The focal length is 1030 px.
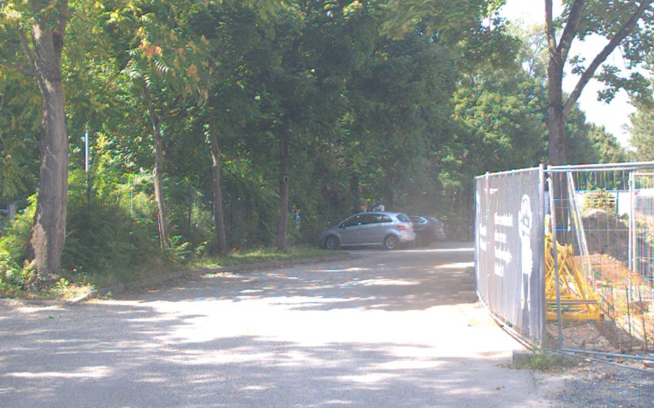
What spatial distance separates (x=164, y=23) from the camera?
64.8ft

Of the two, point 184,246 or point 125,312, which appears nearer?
point 125,312

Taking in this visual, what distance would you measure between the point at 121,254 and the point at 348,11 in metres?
10.1

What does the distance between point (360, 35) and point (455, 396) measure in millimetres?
20671

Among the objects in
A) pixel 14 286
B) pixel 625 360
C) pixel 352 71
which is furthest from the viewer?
pixel 352 71

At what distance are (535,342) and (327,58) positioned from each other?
63.0ft

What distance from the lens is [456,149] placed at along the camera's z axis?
213 ft

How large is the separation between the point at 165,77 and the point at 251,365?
318 inches

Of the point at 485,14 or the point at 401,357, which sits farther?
the point at 485,14

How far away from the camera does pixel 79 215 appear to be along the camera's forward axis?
20.4 metres

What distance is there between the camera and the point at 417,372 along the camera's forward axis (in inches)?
394

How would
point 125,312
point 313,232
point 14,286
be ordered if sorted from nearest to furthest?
1. point 125,312
2. point 14,286
3. point 313,232

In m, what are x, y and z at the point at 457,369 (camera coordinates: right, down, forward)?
(1.29, 1.57, 10.19)

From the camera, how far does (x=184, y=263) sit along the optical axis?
24.8m

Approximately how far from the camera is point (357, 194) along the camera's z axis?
49.2m

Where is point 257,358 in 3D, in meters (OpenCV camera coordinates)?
(-0.75, 1.59, 11.00)

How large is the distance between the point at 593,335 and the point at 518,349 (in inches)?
85.7

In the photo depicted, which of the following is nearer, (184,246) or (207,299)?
(207,299)

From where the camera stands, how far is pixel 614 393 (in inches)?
347

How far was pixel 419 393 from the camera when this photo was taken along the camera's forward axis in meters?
8.87

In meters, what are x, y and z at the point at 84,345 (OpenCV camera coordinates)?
(-2.85, 1.58, 12.03)

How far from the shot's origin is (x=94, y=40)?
19323mm

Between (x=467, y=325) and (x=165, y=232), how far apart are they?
451 inches
